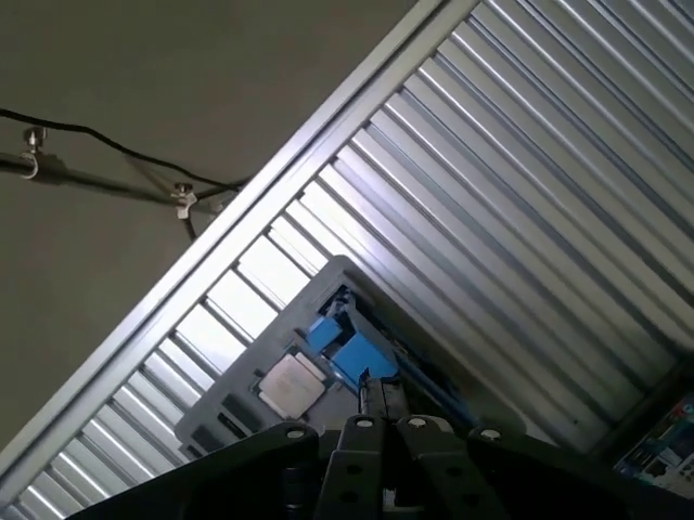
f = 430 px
1. What's farther from the viewpoint: the surface at (372, 366) or the surface at (142, 397)?
The surface at (142, 397).
2. please estimate depth for the surface at (298, 238)
Use cm. Roughly is fine.
35 centimeters.
3. Depth reading at the surface at (290, 174) (cm)? Roughly is fine.
35 centimeters.
4. Give me the depth of the surface at (512, 111). Use cm. Roughly is fine.
35 centimeters.
5. what is distance of the surface at (561, 164) to the camera
Use cm. Roughly is fine.
35 centimeters.
6. the camera and the surface at (632, 321) more than 60 centimeters apart? (yes/no)
No.
7. If you stretched a string from the surface at (512, 111) straight to the surface at (372, 366), how long would it be (cm)? Roughly is fine.
26 centimeters.
